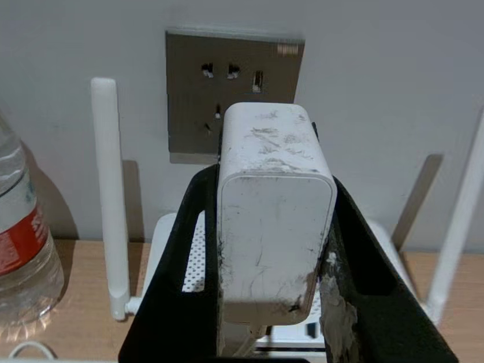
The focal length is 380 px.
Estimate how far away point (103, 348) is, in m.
0.27
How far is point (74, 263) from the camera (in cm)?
31.7
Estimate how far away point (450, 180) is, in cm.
31.4
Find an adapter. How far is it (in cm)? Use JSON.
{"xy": [274, 202], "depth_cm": 8.9}
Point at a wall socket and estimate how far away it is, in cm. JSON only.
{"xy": [231, 93], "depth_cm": 24.8}
